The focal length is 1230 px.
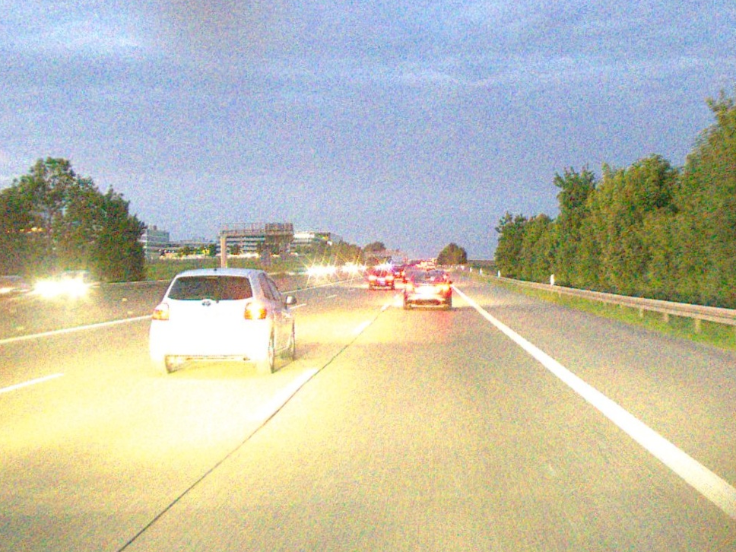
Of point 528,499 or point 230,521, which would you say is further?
point 528,499

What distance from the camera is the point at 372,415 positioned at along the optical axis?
1322 cm

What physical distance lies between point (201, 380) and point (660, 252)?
33.3 m

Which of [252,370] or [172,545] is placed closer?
[172,545]

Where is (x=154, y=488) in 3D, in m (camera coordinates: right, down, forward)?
(-1.50, 1.43, 8.84)

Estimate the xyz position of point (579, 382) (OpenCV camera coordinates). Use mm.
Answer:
(2959, 1421, 17030)

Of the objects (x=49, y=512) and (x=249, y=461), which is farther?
(x=249, y=461)

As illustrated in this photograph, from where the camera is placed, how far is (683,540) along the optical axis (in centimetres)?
702

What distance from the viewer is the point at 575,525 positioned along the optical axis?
296 inches

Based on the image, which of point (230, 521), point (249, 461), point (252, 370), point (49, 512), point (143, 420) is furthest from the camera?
point (252, 370)

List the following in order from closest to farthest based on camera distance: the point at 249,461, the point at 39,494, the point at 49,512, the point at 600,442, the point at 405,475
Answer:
1. the point at 49,512
2. the point at 39,494
3. the point at 405,475
4. the point at 249,461
5. the point at 600,442

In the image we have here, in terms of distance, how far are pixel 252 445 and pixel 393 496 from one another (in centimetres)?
272

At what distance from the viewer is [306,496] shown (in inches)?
333

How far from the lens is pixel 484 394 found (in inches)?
612

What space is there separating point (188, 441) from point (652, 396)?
21.1ft

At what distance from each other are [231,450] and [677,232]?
38.6 metres

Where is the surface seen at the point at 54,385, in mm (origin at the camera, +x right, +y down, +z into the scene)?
(-4185, 1406, 16858)

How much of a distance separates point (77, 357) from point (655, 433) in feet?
43.4

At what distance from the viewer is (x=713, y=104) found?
40.0 metres

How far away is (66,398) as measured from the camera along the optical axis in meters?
15.1

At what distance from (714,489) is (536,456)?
2.01m

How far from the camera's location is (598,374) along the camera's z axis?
18218mm

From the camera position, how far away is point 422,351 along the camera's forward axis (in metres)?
23.8
